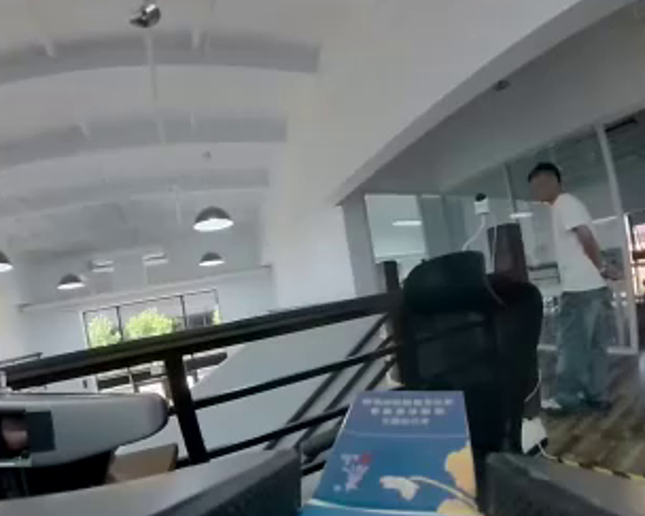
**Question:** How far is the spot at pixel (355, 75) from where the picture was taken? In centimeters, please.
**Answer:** Roughly 287.8 cm

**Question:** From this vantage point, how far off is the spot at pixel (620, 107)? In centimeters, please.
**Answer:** Roughly 210.5 cm

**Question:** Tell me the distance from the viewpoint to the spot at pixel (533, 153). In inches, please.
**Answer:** Roughly 128.3 in

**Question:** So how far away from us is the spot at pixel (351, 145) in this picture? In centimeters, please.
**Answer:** Roughly 310.9 cm

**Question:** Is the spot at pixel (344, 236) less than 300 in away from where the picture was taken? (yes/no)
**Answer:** Yes

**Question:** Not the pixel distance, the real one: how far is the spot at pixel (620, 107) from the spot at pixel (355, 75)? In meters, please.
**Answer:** Roughly 2.532 m

